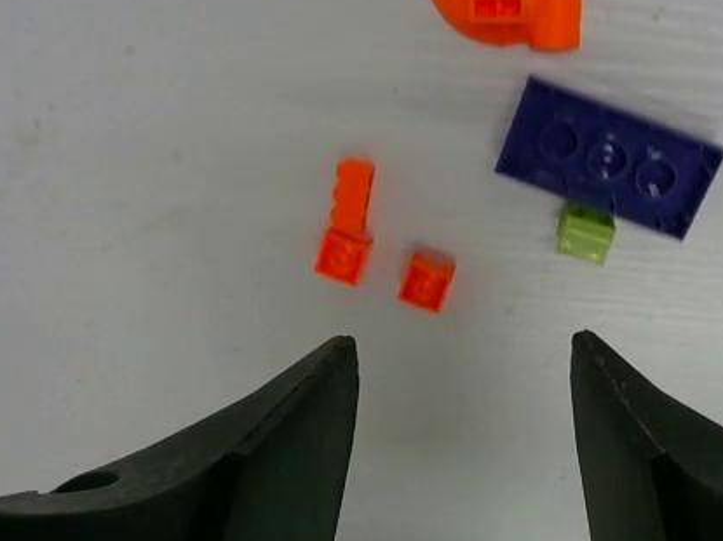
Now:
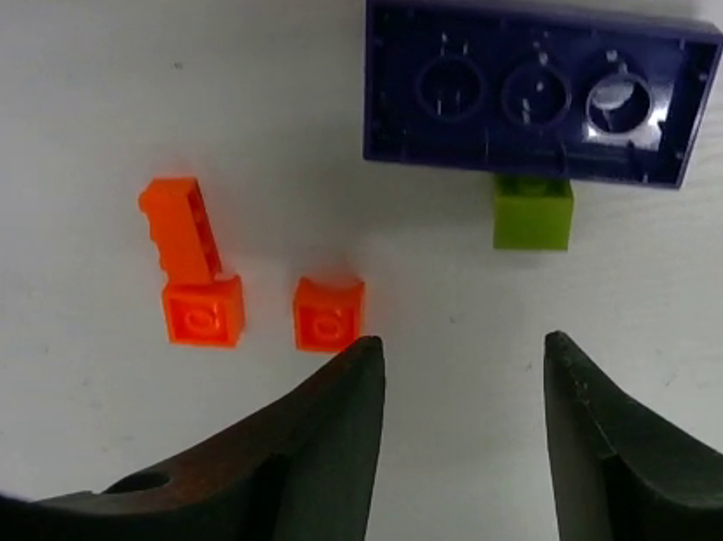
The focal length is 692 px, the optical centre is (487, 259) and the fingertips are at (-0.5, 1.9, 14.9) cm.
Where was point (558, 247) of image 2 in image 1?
[597, 263]
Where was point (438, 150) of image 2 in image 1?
[540, 178]
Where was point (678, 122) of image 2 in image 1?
[689, 197]
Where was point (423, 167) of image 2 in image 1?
[528, 187]
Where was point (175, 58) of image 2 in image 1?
[396, 86]
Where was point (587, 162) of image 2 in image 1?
[628, 209]
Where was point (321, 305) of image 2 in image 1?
[426, 270]
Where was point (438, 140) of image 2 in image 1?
[542, 172]
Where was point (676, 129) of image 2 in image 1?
[688, 201]
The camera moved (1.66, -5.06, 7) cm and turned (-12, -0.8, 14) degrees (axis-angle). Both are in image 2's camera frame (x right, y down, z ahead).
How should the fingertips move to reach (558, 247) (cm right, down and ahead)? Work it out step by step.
Match in image 1: (597, 263)
Lens distortion: small
Without the rotation = (597, 263) rotated by (12, 0.8, -14) degrees = (589, 88)
Shift in y = 88 - 247 = -159 px
Pixels from centre = 88 - 259 = -171 px
Depth = (focal length * move down - pixels from centre * move ahead) / shift = (692 * (-5.06) - (-171) * 7) / (-159) = (-3501.52 - (-1197)) / (-159) = -2304.52 / (-159) = 14.5 cm
Right of the camera = (x - centre x) * depth / focal length = (558 - 487) * 14.5 / 692 = 1.5 cm
Down from the camera = (y - centre y) * depth / focal length = (247 - 259) * 14.5 / 692 = -0.3 cm
Offset = (right, down, depth) - fingertips = (1.5, -0.3, 14.5) - (-0.5, 1.9, 14.9) = (2.0, -2.2, -0.4) cm
Between the fingers? maybe
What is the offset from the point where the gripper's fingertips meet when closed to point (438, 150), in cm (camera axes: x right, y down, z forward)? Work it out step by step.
Match in image 1: (540, 178)
Lens distortion: small
Without the rotation = (540, 178) rotated by (12, 0.8, -14) degrees = (512, 14)
Shift in y = 14 - 150 = -136 px
Pixels from centre = 14 - 259 = -245 px
Depth = (focal length * move down - pixels from centre * move ahead) / shift = (692 * (-5.06) - (-245) * 7) / (-136) = (-3501.52 - (-1715)) / (-136) = -1786.52 / (-136) = 13.1 cm
Right of the camera = (x - centre x) * depth / focal length = (438 - 487) * 13.1 / 692 = -0.9 cm
Down from the camera = (y - centre y) * depth / focal length = (150 - 259) * 13.1 / 692 = -2.1 cm
Offset = (right, down, depth) - fingertips = (-0.9, -2.1, 13.1) - (-0.5, 1.9, 14.9) = (-0.4, -4.0, -1.8) cm
Between the fingers? no
